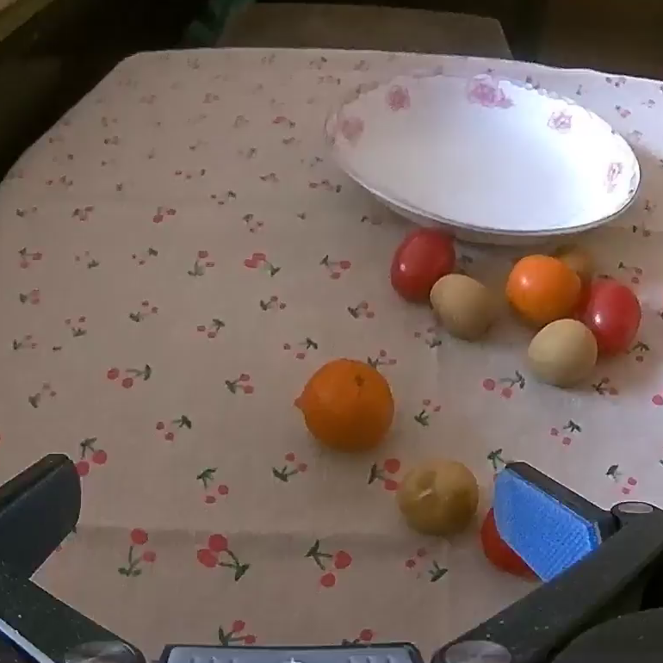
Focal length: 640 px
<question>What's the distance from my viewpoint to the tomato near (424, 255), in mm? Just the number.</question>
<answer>290</answer>
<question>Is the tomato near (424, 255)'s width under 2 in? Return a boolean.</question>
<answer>True</answer>
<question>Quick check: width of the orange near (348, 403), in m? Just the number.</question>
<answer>0.035</answer>
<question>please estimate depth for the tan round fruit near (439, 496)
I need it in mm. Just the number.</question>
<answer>205</answer>
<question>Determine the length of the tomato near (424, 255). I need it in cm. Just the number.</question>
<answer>3.6</answer>
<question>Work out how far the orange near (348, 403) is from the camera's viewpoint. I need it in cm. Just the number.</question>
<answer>22.9</answer>
